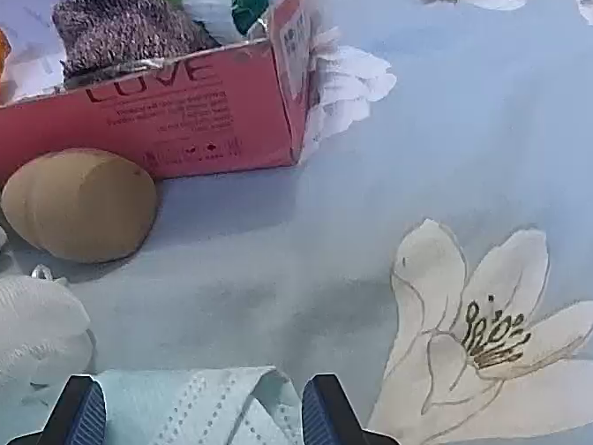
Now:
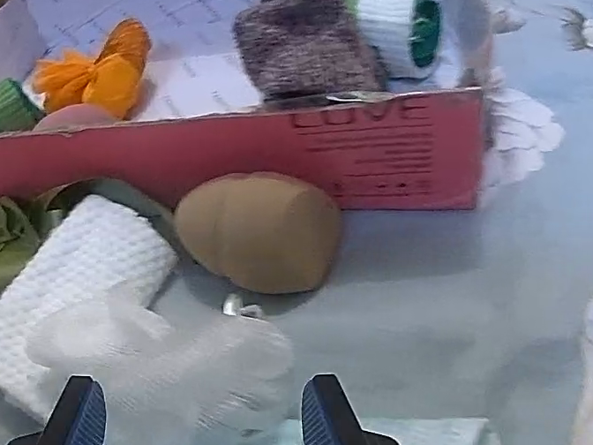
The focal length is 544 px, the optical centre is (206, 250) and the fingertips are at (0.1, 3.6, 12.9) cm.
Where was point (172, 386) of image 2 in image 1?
out of view
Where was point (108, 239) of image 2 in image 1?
out of view
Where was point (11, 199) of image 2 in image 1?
out of view
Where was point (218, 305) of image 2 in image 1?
[29, 273]
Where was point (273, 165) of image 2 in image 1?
[83, 141]
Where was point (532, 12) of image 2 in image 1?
out of view
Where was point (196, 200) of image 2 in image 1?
[14, 180]
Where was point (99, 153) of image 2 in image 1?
out of view
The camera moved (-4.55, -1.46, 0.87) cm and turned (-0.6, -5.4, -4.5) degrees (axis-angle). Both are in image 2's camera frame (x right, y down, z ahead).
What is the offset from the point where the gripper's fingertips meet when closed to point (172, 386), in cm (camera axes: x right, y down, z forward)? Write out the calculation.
Same point in image 1: out of view, so can't triangulate
Depth ≈ 12.6 cm
Right of the camera = (x - centre x) * depth / focal length = (172 - 206) * 12.6 / 544 = -0.8 cm
Down from the camera = (y - centre y) * depth / focal length = (386 - 250) * 12.6 / 544 = 3.1 cm
Offset = (right, down, depth) - fingertips = (-0.8, 3.1, 12.6) - (0.1, 3.6, 12.9) = (-0.9, -0.5, -0.3) cm
Between the fingers? yes
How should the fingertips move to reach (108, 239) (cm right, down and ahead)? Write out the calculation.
Same point in image 1: out of view, so can't triangulate
Depth ≈ 18.8 cm
Right of the camera = (x - centre x) * depth / focal length = (108 - 206) * 18.8 / 544 = -3.4 cm
Down from the camera = (y - centre y) * depth / focal length = (239 - 250) * 18.8 / 544 = -0.4 cm
Offset = (right, down, depth) - fingertips = (-3.4, -0.4, 18.8) - (0.1, 3.6, 12.9) = (-3.5, -4.0, 5.9) cm
Between the fingers? no
